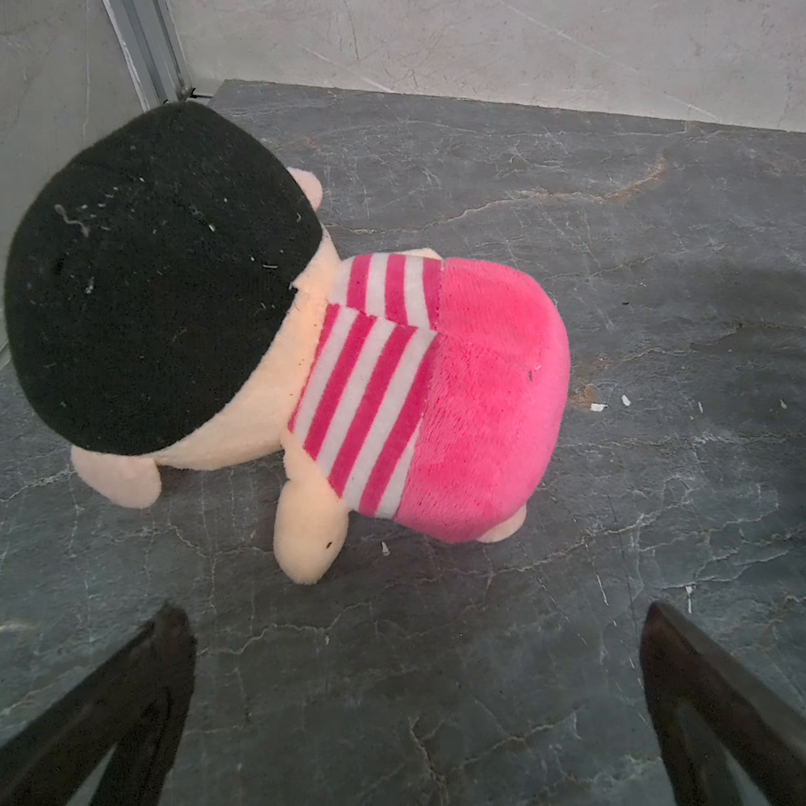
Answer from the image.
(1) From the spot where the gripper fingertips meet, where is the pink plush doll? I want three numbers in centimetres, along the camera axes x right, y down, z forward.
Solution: -6.3, -6.2, 3.9
